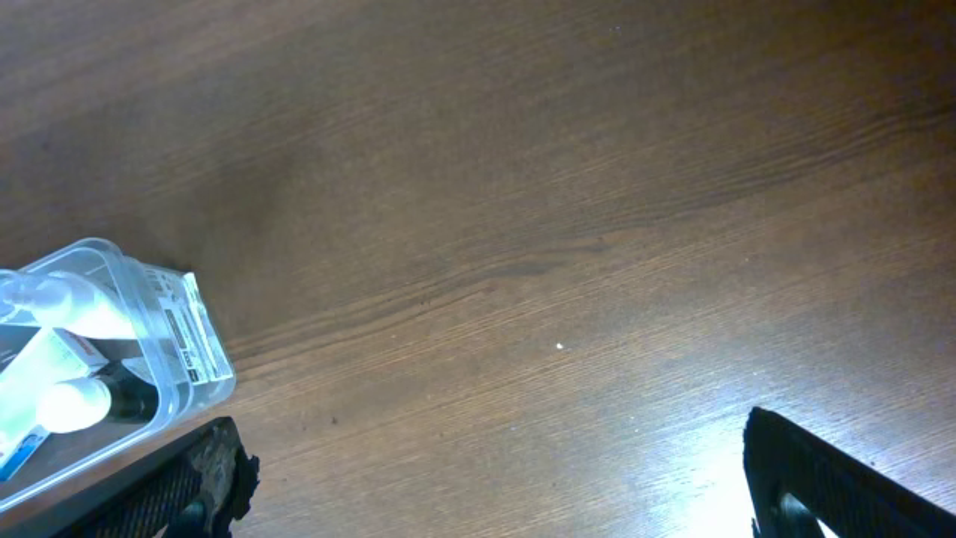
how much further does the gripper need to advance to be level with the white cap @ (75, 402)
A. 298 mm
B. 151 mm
B.
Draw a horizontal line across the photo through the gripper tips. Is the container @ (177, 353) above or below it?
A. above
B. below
A.
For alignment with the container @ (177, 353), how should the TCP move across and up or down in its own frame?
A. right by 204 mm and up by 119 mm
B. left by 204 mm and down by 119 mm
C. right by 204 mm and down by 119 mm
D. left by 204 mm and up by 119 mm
B.
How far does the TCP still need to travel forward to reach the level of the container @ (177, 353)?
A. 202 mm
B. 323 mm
A.
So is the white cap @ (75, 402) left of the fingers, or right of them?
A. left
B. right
A.
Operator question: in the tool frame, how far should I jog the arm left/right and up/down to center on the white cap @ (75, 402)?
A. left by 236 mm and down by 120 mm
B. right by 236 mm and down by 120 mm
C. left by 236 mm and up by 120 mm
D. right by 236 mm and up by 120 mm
A.
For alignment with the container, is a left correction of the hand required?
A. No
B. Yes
B.
